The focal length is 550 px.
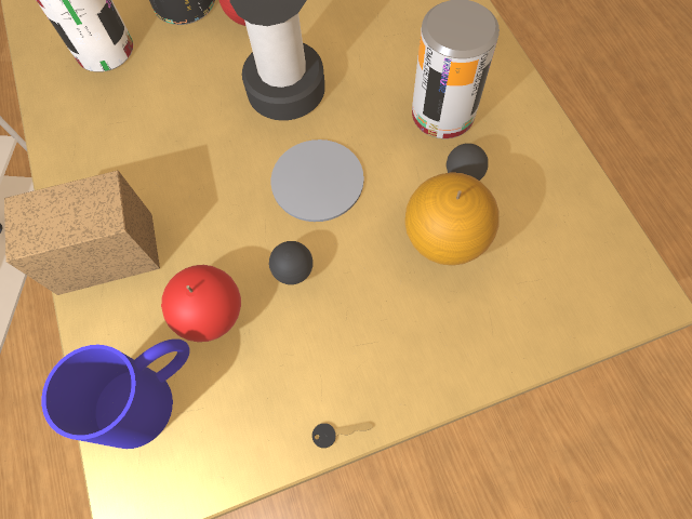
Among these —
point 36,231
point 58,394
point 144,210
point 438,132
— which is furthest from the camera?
point 438,132

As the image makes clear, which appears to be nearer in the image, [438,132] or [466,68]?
[466,68]

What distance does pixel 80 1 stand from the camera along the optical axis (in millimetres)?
538

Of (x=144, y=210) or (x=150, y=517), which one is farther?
(x=144, y=210)

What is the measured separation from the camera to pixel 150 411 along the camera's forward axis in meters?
0.430

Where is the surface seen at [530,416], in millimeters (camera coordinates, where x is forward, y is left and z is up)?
(1354, -450, -384)

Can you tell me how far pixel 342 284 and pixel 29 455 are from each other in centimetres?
123.3

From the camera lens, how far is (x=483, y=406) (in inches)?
18.37

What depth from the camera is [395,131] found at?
0.577 m

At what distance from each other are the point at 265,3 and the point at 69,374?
1.089ft

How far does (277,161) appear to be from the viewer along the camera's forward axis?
563 mm

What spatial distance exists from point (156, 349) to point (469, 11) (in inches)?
15.00

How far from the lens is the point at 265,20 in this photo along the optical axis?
468mm

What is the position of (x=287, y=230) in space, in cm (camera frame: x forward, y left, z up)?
(53.7, 5.7, 2.8)

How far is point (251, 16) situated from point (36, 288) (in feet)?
4.440

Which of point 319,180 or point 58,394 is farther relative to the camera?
point 319,180

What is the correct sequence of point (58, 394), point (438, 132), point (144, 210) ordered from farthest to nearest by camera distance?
point (438, 132), point (144, 210), point (58, 394)

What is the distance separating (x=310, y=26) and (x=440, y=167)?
236mm

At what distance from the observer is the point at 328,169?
0.558m

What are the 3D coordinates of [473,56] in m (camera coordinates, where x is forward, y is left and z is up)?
(0.462, -0.106, 0.169)

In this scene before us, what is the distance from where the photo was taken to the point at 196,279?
455mm

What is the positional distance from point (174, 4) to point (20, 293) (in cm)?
121.0

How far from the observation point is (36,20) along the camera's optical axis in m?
0.657
